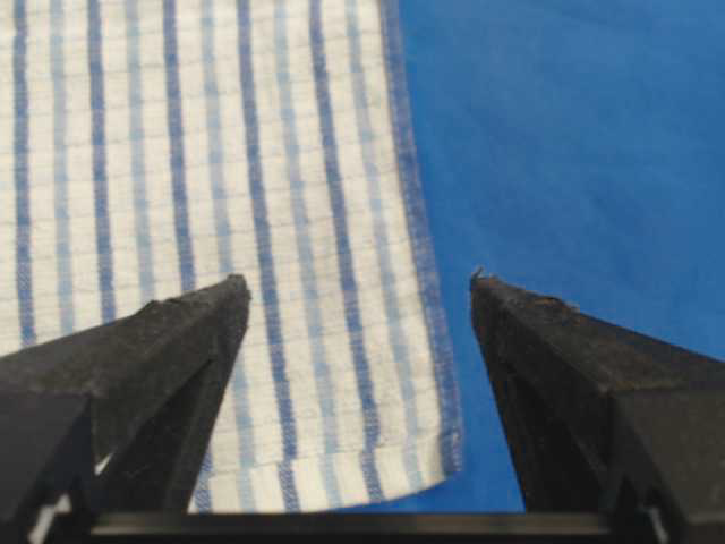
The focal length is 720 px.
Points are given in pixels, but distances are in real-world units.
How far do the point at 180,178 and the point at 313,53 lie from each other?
0.065 m

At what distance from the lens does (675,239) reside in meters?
0.244

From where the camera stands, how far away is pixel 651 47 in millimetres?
264

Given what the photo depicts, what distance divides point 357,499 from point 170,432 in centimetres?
10.4

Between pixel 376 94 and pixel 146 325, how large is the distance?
15.6 cm

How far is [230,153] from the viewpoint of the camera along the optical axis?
0.248 metres

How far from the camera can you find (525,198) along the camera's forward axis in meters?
0.248

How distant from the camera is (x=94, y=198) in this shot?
0.792 feet

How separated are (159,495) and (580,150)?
7.49 inches

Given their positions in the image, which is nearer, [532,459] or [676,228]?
[532,459]

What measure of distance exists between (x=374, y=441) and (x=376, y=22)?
0.148 m

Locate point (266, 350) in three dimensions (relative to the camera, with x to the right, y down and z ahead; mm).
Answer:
(-27, 27, 232)

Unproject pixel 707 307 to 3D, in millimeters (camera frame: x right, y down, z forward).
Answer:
(119, 13, 238)

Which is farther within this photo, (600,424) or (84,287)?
(84,287)

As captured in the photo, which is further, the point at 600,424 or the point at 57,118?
the point at 57,118

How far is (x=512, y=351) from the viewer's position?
5.21 inches

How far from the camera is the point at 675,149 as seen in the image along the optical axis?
0.832ft

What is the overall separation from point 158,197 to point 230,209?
0.081 ft

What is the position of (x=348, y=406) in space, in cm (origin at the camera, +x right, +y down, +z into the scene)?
(0.0, 4.4, 22.8)

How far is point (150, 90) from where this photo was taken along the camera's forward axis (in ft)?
0.826

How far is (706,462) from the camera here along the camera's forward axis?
88mm
